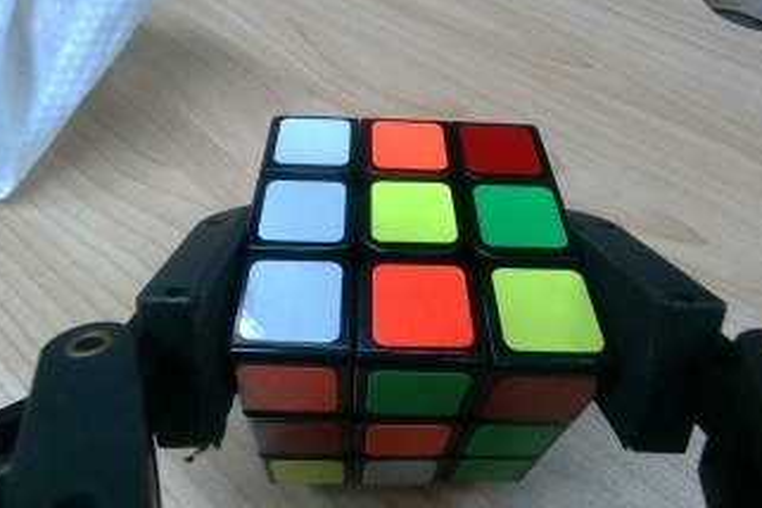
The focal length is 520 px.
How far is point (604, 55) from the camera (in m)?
0.227
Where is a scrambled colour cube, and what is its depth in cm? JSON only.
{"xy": [418, 212], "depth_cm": 7.9}
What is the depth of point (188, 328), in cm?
5.9
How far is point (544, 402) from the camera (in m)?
0.071
